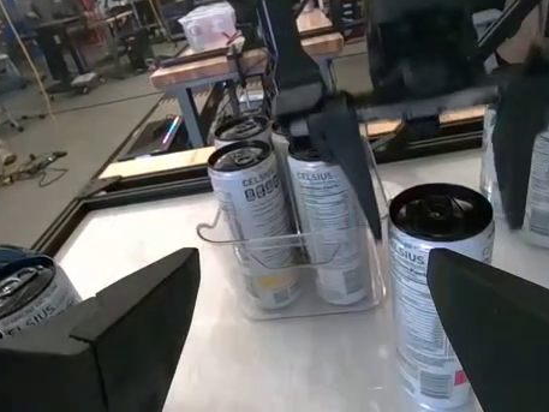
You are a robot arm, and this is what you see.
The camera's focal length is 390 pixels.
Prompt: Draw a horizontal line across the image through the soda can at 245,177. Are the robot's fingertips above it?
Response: No.

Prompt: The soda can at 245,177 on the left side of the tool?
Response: yes

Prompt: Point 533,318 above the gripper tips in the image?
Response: No.

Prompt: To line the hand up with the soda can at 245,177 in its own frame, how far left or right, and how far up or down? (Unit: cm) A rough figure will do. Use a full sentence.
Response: The alignment correction needed for the soda can at 245,177 in the tool frame is 4 cm left and 3 cm down.

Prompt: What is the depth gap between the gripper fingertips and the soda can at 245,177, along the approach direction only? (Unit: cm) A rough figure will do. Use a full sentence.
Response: In the pointing direction, the distance still to close between the jaws and the soda can at 245,177 is 20 cm.

